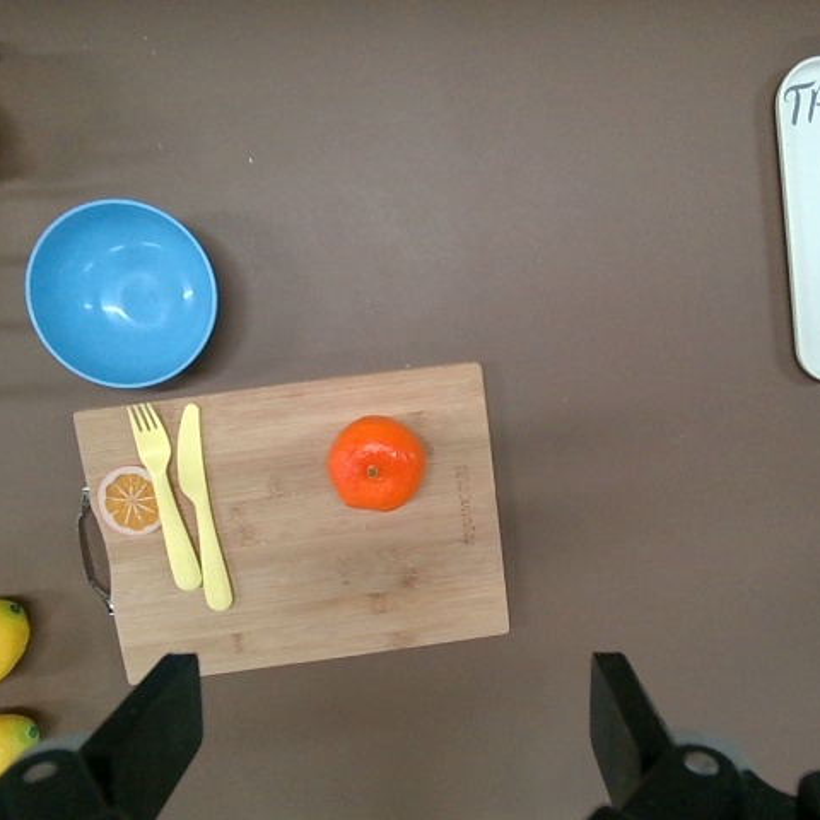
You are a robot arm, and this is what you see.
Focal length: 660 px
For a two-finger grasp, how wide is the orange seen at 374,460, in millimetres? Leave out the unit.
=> 72
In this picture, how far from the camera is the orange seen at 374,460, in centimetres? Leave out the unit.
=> 48.7
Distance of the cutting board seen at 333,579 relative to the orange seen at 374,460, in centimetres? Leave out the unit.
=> 13.4
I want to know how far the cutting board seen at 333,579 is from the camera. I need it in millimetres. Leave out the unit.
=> 558
